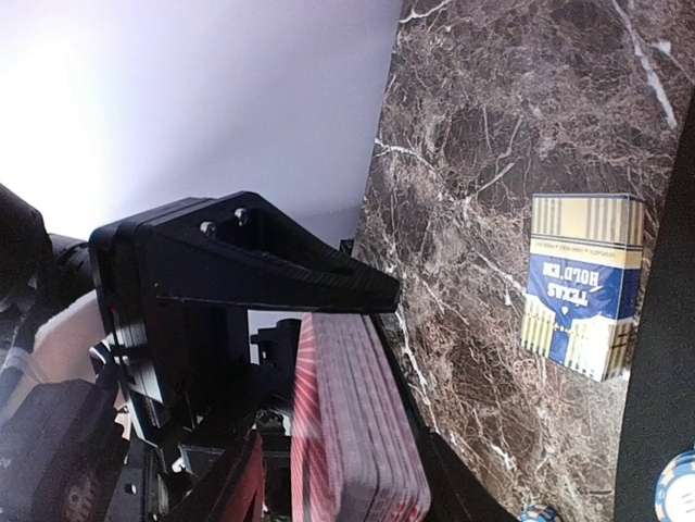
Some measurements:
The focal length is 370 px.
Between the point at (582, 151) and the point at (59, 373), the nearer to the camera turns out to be the point at (59, 373).
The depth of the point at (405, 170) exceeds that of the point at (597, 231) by 24.6 centimeters.
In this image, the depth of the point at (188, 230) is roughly 10.6 centimeters.
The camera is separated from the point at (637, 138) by 13.6 centimeters.
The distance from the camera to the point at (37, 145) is 39.7 centimeters.
